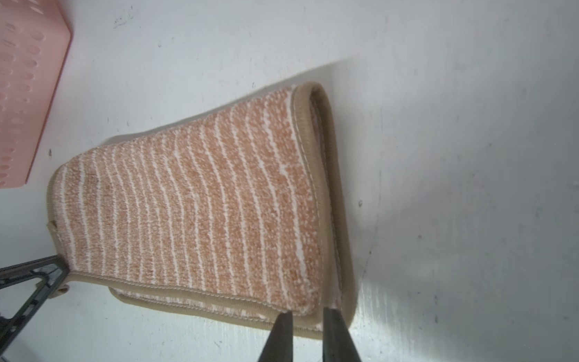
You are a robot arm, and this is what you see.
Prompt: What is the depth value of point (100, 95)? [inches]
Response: 8.5 inches

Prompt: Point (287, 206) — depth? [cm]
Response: 11.5 centimeters

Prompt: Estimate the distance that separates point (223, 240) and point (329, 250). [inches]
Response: 2.6 inches

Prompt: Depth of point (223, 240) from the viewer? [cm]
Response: 13.8 centimeters

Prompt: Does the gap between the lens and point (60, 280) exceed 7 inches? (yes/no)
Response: yes

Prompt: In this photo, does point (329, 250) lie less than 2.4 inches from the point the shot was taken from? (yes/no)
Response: no

